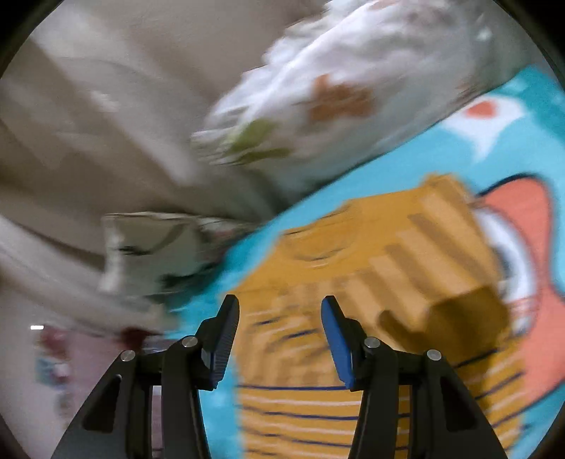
Query: Quick one: pixel (x=233, y=135) or pixel (x=282, y=278), which is farther out from the camera?
Result: pixel (x=282, y=278)
Query: Is pixel (x=310, y=242) or is pixel (x=408, y=213) the farther one from the camera?
Result: pixel (x=310, y=242)
Query: Which of these is closer to the viewer: pixel (x=306, y=255) or pixel (x=231, y=88)?
Result: pixel (x=231, y=88)
